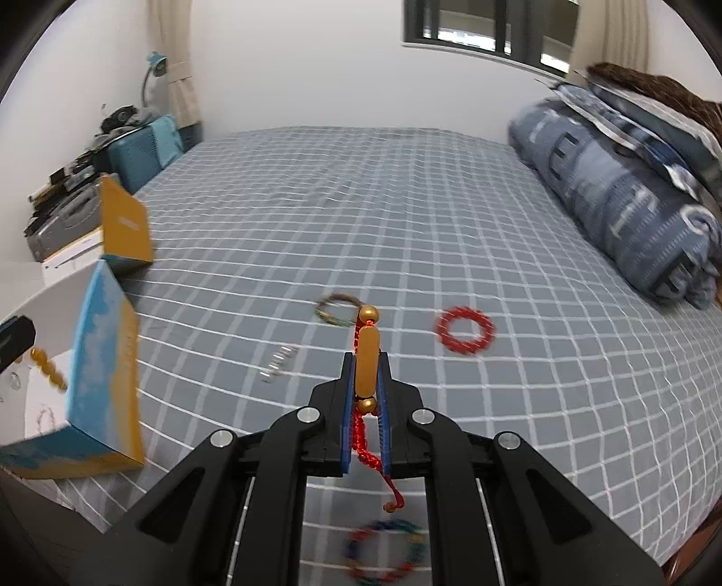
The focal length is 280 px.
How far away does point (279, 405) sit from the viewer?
24.8 cm

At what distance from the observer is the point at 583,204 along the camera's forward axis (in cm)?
52.3

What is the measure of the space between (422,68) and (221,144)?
34.81 inches

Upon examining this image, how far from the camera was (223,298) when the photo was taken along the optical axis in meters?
0.36

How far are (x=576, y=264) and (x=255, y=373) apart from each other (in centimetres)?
59.3

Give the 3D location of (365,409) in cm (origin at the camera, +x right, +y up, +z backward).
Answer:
(-0.1, -4.4, -9.9)

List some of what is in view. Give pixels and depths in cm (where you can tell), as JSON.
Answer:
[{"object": "gold tube bead", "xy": [367, 337], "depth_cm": 10.4}, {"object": "green-brown bracelet", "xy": [338, 310]}, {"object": "blurred multicoloured bracelet", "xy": [388, 551]}, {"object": "red bracelet", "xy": [465, 335]}, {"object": "folded blue quilt", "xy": [631, 202]}, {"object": "clear bead strand", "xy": [279, 362]}]

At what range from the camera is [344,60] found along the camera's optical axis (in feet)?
2.63

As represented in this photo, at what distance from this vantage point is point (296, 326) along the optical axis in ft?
1.07

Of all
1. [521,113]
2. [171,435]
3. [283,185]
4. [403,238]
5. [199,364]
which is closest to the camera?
[171,435]

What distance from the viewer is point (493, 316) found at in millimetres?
345

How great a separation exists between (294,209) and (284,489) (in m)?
0.59

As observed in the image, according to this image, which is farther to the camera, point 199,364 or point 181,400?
point 199,364

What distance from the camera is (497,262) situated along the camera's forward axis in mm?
443

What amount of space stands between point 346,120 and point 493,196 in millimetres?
699

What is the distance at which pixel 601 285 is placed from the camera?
40.2 cm

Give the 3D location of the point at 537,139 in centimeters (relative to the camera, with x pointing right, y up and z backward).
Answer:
(55.6, 51.2, -69.1)

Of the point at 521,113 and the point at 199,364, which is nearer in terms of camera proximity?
the point at 199,364
